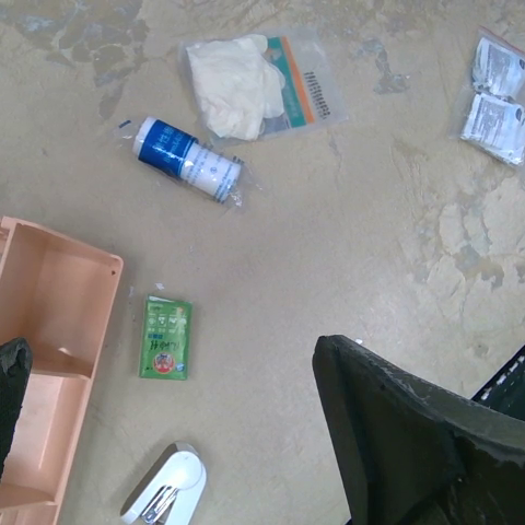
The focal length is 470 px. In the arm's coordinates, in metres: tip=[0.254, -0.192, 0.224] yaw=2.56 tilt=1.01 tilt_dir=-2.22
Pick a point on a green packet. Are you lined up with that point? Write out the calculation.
Green packet: at (165, 338)
Going straight down, the gripper lands at: (163, 348)
Gap right in the image ≈ 0.001 m
Gap up in the image ≈ 0.008 m
Image right, in the arm's axes = (cos(yaw), sin(yaw)) = (cos(2.56), sin(2.56)) = (-0.836, 0.549)
Image up, in the arm's axes = (-sin(yaw), cos(yaw)) = (-0.549, -0.836)
Move = gap right × image right + gap up × image up = 0.001 × (-0.836, 0.549) + 0.008 × (-0.549, -0.836) = (-0.005, -0.006) m
New position = tip + move = (0.254, -0.192) + (-0.005, -0.006) = (0.249, -0.198) m
Length of the move = √((-0.005)² + (-0.006)²) = 0.008 m
Lined up (within 0.02 m)? 0.008 < 0.02, so yes
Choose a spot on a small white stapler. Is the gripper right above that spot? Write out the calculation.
Small white stapler: at (162, 502)
Going straight down, the gripper lands at: (163, 348)
Gap right in the image ≈ 0.000 m
Gap up in the image ≈ -0.103 m
Image right, in the arm's axes = (cos(yaw), sin(yaw)) = (cos(2.56), sin(2.56)) = (-0.836, 0.549)
Image up, in the arm's axes = (-sin(yaw), cos(yaw)) = (-0.549, -0.836)
Move = gap right × image right + gap up × image up = 0.000 × (-0.836, 0.549) + (-0.103) × (-0.549, -0.836) = (0.057, 0.086) m
New position = tip + move = (0.254, -0.192) + (0.057, 0.086) = (0.311, -0.106) m
Length of the move = √(0.057² + 0.086²) = 0.103 m
Lined up (within 0.02 m)? 0.103 ≥ 0.02, so no
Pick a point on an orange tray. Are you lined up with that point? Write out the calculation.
Orange tray: at (46, 279)
Going straight down, the gripper lands at: (163, 348)
Gap right in the image ≈ -0.087 m
Gap up in the image ≈ 0.050 m
Image right, in the arm's axes = (cos(yaw), sin(yaw)) = (cos(2.56), sin(2.56)) = (-0.836, 0.549)
Image up, in the arm's axes = (-sin(yaw), cos(yaw)) = (-0.549, -0.836)
Move = gap right × image right + gap up × image up = -0.087 × (-0.836, 0.549) + 0.050 × (-0.549, -0.836) = (0.045, -0.090) m
New position = tip + move = (0.254, -0.192) + (0.045, -0.090) = (0.299, -0.282) m
Length of the move = √(0.045² + (-0.090)²) = 0.101 m
Lined up (within 0.02 m)? 0.101 ≥ 0.02, so no
